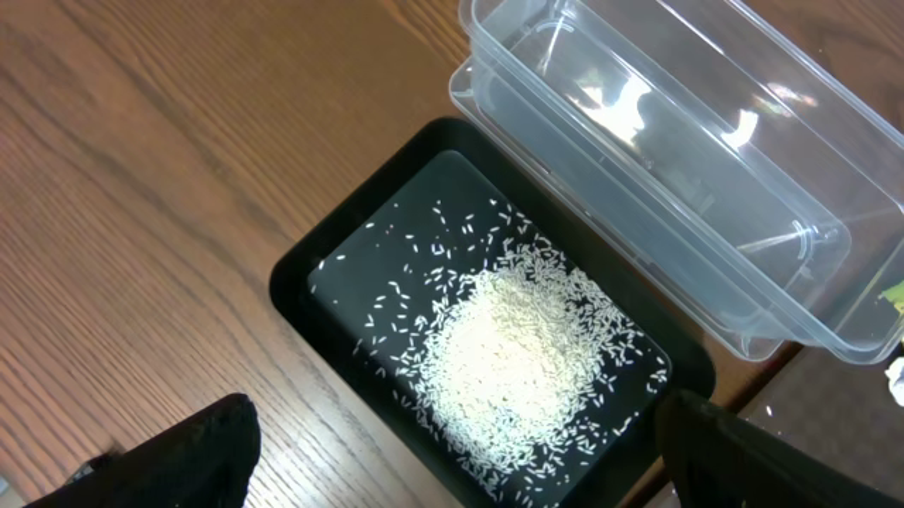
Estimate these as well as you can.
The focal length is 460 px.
Operator: How far to go forward till I'm level with the black tray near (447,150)?
Robot: 0.290m
Operator: How far to the side of the end effector does the black tray lie?
Robot: 0.007m to the left
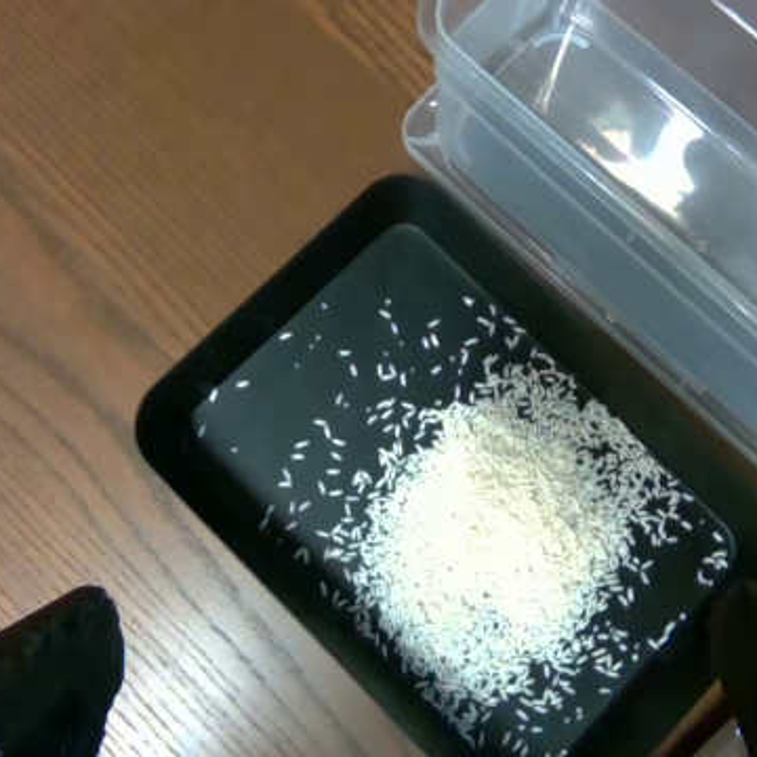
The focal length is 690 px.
Operator: How far to go forward till I'm level with the black tray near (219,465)?
Robot: 0.213m
Operator: How far to the side of the end effector does the black tray lie?
Robot: 0.095m to the left
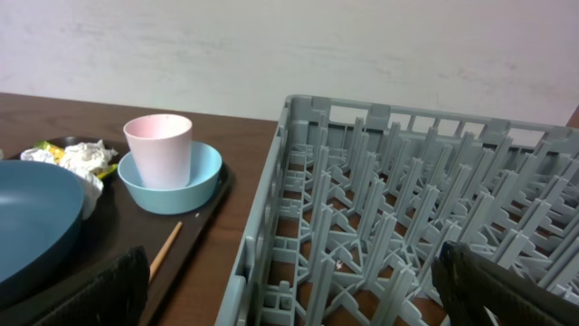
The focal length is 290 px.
Operator: How far to go forward till I'm level with the black tray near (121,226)?
Robot: 0.186m
Operator: How far to the side of the end effector does the black tray lie?
Robot: 0.181m to the left
